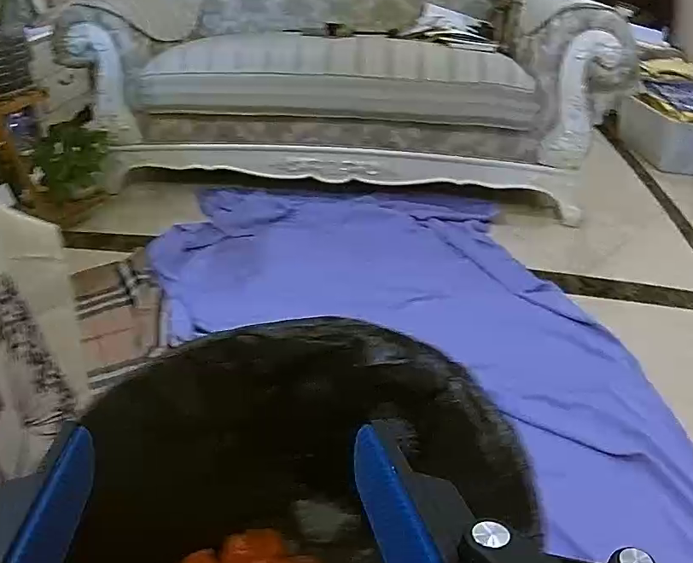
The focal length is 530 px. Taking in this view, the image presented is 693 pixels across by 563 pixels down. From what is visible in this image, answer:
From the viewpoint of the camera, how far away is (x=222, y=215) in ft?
5.151

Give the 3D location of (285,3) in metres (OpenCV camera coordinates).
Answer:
(-0.190, -1.099, 1.876)

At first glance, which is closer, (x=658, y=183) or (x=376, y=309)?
(x=376, y=309)

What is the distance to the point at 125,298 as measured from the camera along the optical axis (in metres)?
1.232

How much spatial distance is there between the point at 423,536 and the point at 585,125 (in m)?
1.646

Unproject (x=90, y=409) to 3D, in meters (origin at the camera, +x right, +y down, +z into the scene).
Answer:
(-0.148, 0.076, 0.277)

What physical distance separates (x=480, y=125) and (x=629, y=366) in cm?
79.9

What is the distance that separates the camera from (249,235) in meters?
1.477

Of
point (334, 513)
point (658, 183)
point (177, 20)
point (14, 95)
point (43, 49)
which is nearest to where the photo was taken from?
point (334, 513)

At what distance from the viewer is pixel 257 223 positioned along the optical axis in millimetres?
1536

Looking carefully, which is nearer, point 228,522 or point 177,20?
point 228,522

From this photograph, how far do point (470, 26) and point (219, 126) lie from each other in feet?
3.159

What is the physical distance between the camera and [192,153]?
1.634 m

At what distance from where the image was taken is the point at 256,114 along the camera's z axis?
1.542 m

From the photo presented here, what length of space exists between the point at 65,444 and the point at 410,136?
5.079 feet

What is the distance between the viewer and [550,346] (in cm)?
115.0

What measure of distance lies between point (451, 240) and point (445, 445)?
1221mm

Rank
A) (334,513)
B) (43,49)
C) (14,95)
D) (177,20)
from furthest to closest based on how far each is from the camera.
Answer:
(177,20), (43,49), (14,95), (334,513)

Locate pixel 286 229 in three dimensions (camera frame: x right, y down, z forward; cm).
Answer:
(-17.1, -15.1, 150.5)

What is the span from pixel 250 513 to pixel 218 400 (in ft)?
0.320

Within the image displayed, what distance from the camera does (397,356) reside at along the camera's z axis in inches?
12.51

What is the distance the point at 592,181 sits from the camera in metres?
1.940
